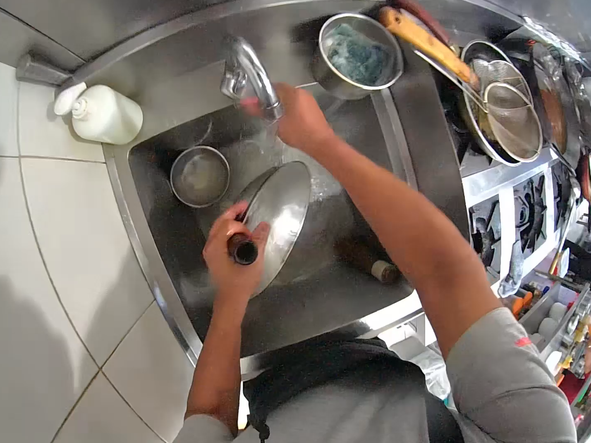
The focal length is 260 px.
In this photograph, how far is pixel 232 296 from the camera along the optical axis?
344 mm

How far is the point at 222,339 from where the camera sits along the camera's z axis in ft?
1.11

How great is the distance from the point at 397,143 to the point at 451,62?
0.728 feet

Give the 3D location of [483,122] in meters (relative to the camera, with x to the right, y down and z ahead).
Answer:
(0.424, -0.221, 0.421)

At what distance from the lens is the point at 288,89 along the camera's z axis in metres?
0.33

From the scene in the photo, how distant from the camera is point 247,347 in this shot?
0.70 m

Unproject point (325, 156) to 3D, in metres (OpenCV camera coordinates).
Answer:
(0.042, -0.090, 0.341)

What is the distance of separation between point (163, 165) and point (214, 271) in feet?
1.30

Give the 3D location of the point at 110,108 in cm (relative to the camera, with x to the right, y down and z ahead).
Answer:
(-27.6, -17.3, 28.0)

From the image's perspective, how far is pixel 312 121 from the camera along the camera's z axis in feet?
1.11

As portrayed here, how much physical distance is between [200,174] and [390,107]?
0.53m

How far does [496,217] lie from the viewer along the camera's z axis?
1.957 ft

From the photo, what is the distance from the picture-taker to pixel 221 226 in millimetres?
366

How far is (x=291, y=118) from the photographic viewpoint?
0.34m

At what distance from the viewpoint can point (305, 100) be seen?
0.34 metres
